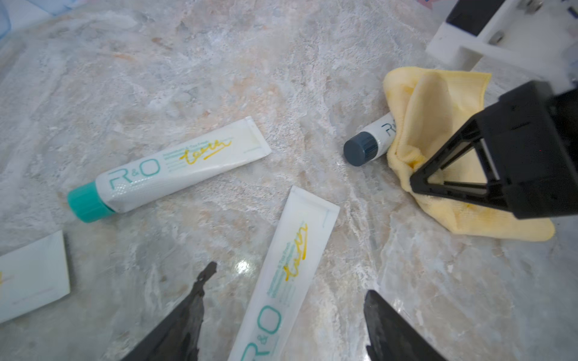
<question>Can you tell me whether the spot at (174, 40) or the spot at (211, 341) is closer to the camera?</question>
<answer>the spot at (211, 341)</answer>
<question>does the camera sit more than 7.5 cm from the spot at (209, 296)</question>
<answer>yes</answer>
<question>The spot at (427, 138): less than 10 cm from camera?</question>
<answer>no</answer>
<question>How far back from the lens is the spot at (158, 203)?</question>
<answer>17.9 cm</answer>
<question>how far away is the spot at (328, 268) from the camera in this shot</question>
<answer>17.4 cm</answer>
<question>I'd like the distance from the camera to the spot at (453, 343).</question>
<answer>16.4 cm</answer>
